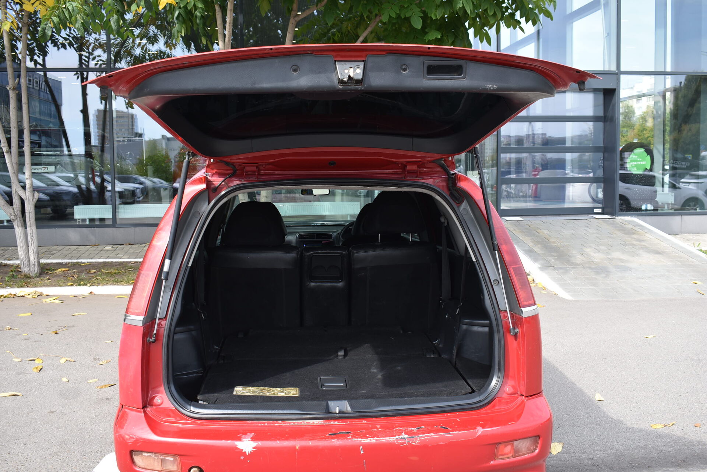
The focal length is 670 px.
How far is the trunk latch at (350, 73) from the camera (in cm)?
181.0
